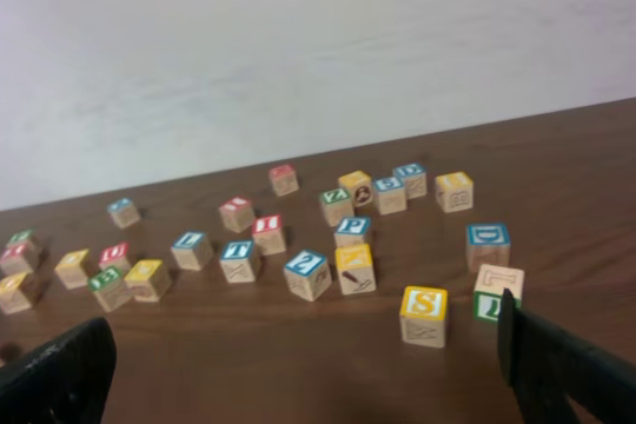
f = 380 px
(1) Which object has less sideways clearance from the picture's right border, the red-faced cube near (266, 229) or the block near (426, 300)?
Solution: the block
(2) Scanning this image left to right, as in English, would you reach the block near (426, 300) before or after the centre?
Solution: after
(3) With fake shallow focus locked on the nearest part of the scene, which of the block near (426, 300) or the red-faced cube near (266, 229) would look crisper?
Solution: the block
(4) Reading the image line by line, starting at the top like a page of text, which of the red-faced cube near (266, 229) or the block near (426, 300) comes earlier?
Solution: the red-faced cube
